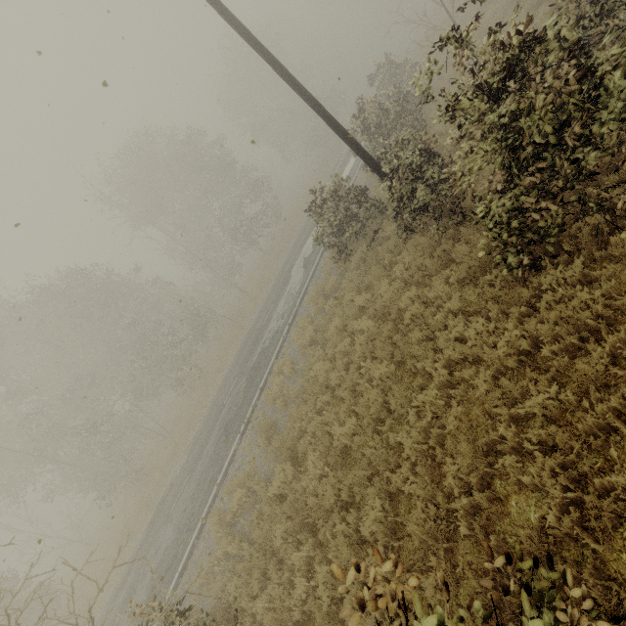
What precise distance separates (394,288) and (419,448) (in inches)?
208

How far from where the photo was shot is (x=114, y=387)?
21.7m

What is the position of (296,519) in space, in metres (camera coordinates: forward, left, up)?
(6.72, 0.35, -4.44)

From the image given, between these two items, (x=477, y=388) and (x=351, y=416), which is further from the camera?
(x=351, y=416)

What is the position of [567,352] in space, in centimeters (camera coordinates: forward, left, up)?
(474, -386, -60)

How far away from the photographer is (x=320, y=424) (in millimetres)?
8414

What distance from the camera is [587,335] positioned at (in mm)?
4477

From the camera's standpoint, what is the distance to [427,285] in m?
8.52

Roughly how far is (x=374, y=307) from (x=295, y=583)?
6874 mm

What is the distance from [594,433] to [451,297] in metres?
3.91

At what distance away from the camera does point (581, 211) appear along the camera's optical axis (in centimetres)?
571

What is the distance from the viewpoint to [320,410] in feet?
30.6

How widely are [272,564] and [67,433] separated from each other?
18931 millimetres

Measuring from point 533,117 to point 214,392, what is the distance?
63.5 ft

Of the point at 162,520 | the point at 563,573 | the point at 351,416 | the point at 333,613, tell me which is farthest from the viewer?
the point at 162,520

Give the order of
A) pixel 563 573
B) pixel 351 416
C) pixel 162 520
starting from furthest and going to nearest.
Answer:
pixel 162 520, pixel 351 416, pixel 563 573

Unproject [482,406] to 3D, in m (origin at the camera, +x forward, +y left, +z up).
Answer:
(5.36, -2.90, -1.60)

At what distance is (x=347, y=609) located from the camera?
2.29m

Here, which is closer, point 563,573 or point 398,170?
point 563,573

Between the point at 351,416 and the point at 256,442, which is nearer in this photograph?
the point at 351,416
